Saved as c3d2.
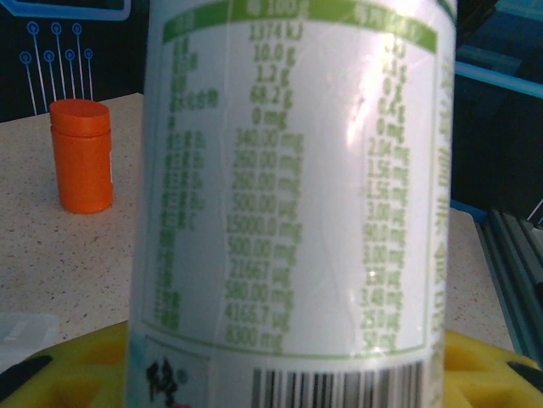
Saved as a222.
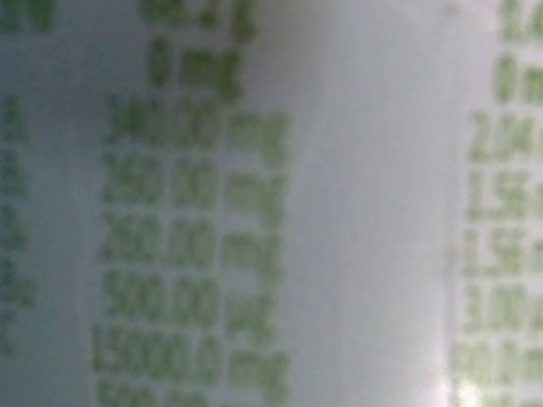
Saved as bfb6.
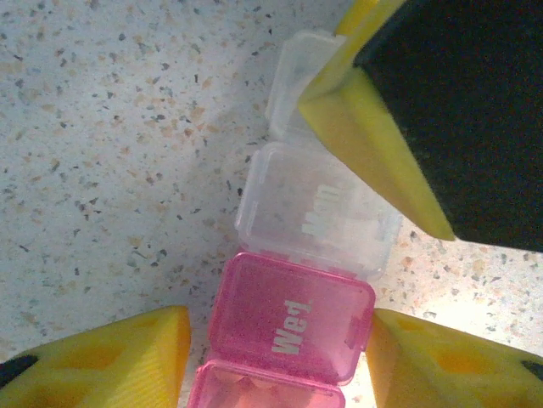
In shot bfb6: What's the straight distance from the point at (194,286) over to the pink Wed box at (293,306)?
It comes to 3.6 centimeters.
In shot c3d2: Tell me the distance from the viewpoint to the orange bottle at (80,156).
31.7 centimeters from the camera.
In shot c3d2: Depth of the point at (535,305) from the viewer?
That's 39.6 centimeters.
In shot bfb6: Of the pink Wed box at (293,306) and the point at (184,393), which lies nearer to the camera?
The pink Wed box at (293,306) sits closer.
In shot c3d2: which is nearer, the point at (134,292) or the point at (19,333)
I'd say the point at (134,292).
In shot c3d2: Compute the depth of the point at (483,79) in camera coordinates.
Somewhere near 52.6 centimeters.
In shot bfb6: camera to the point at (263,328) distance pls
I'd estimate 8.3 centimeters.
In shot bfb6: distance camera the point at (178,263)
It's roughly 10.4 centimeters from the lens.
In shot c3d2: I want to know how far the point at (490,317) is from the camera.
Approximately 35.5 centimeters.
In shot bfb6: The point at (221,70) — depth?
Roughly 10.3 centimeters from the viewpoint.
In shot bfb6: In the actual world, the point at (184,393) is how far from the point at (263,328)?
Roughly 4.5 centimeters in a straight line.
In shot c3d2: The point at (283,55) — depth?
It's about 4.3 centimeters away.
